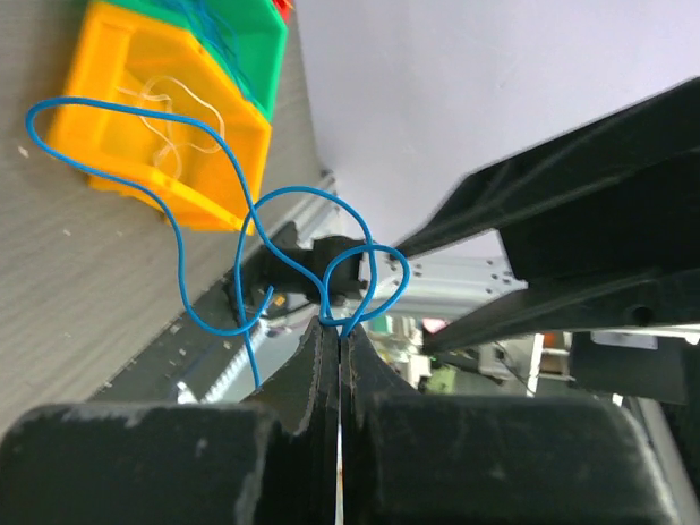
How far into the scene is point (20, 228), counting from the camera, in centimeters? Roughly 29.6 cm
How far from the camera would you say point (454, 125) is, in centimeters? Roughly 75.2 cm
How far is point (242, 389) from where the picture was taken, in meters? Roughly 0.570 m
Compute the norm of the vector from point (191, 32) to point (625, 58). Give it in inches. Roughly 24.2 in
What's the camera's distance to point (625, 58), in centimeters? Roughly 64.2 cm
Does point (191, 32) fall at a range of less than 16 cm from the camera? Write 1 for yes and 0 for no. 0
